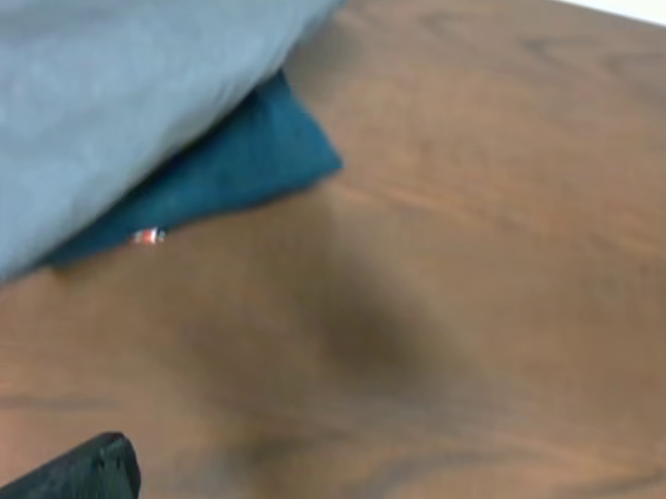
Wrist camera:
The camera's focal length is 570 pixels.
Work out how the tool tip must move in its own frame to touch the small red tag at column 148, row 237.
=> The gripper should go 17.5 cm to the left, 8.2 cm down and 28.0 cm forward.
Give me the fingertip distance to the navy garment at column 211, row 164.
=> 31.8 cm, roughly.
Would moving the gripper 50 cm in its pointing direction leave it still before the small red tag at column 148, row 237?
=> No.
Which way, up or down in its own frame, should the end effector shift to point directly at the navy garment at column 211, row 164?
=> For pointing at the navy garment at column 211, row 164, the required vertical shift in the gripper's own frame is down.
